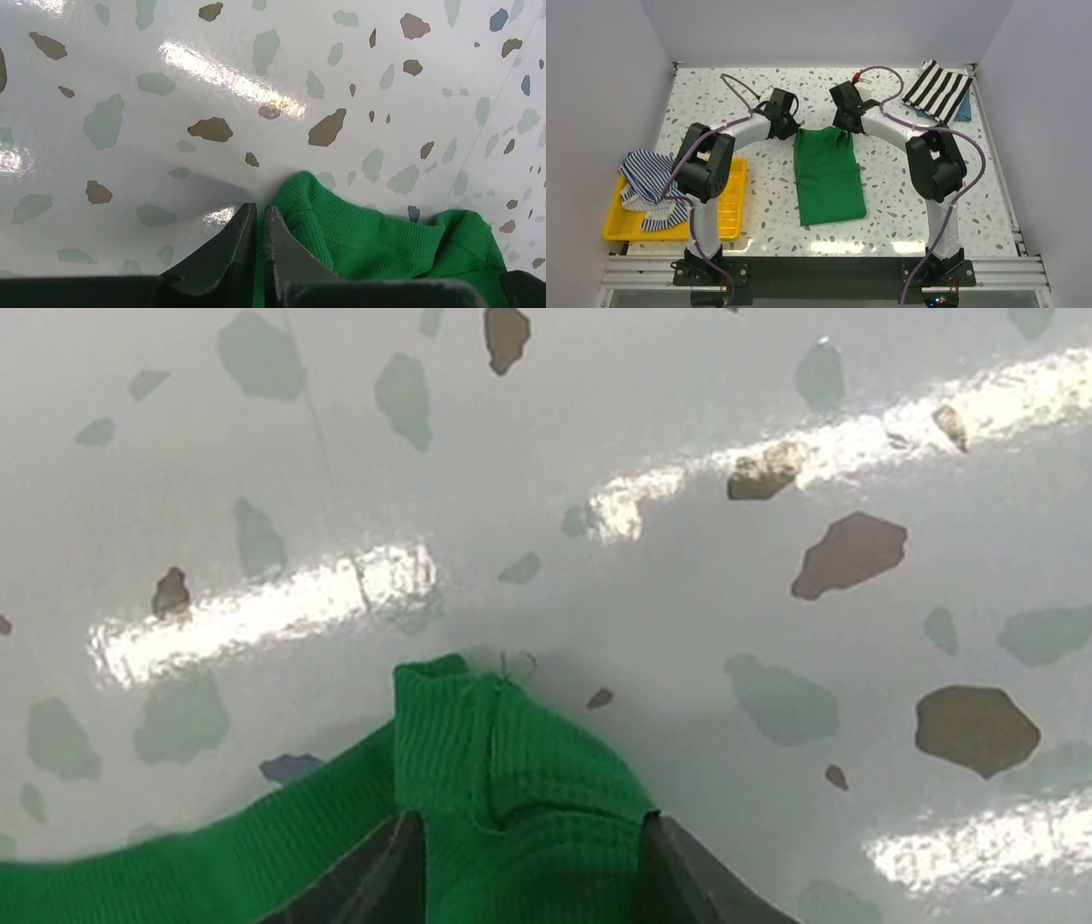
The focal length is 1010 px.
- What is the remaining forward travel for the fingers to reach the green strap at [495, 745]? Answer in centimetres.
- Around 2.3 cm
